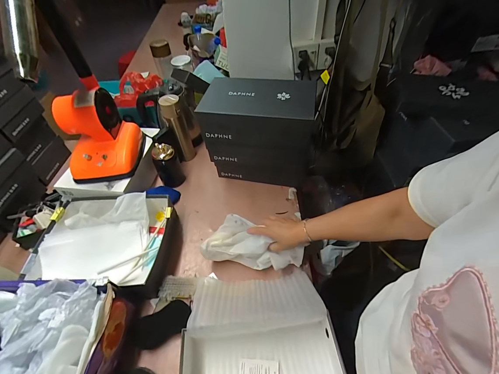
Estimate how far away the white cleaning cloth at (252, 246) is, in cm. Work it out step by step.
Edges: (204, 241), (302, 261)
Physical size ≈ 26.4 cm
Apparent size = sqrt((302 - 204)^2 + (261 - 241)^2) = 100 px
Focal length ≈ 250 px
Depth = focal length * physical size / apparent size = 250 * 26.4 / 100 = 66.0 cm
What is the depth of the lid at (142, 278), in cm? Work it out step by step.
Edges: (48, 232), (177, 231)
Physical size ≈ 34.3 cm
Apparent size = sqrt((177 - 48)^2 + (232 - 231)^2) = 129 px
Depth = focal length * physical size / apparent size = 250 * 34.3 / 129 = 66.5 cm
